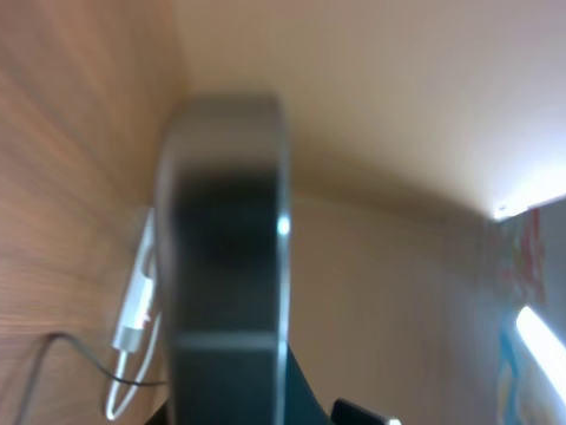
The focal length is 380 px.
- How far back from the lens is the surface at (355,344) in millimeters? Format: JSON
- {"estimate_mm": 931}
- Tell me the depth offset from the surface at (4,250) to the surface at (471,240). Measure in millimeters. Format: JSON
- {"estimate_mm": 793}
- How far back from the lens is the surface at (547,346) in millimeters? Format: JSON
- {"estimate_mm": 2116}
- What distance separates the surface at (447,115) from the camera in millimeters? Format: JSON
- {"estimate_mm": 619}
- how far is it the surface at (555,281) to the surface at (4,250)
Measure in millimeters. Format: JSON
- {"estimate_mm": 3181}
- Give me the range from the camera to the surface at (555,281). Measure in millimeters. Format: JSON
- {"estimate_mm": 2684}
